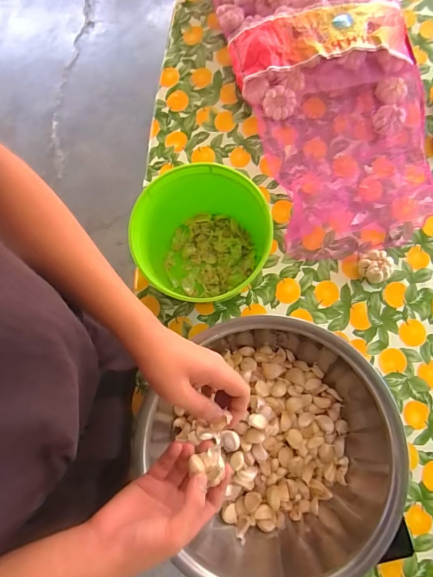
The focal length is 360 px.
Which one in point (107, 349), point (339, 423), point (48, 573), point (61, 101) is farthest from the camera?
point (61, 101)

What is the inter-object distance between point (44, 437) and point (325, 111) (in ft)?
2.43

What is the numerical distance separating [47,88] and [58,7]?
49.1cm

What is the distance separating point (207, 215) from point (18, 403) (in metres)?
0.50

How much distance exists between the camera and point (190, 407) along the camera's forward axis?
396mm

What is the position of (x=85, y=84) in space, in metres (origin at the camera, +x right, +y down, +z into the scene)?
(-0.561, -0.878, 1.561)

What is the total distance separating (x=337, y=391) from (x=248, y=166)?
0.46m

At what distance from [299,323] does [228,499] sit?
1.016 ft

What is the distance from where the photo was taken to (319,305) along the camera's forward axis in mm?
663

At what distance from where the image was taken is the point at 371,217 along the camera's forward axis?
68.2 cm

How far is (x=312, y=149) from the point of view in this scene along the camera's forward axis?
71.8 centimetres

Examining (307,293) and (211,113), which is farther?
(211,113)

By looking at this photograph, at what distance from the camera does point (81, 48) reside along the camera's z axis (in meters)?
1.60

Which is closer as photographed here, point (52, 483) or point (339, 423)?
point (52, 483)

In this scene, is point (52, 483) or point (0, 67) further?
point (0, 67)

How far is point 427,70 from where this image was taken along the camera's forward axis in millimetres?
731

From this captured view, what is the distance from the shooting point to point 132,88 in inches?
60.99

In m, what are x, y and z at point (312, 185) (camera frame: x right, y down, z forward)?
(0.187, -0.201, 0.698)

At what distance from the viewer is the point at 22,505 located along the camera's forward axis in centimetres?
31.2

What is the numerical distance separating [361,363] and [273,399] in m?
0.15

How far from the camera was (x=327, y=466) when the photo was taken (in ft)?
1.92

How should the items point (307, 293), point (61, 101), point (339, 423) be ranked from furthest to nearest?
point (61, 101) > point (307, 293) > point (339, 423)

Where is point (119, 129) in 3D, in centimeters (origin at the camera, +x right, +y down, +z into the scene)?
(-40.6, -67.0, 152.9)
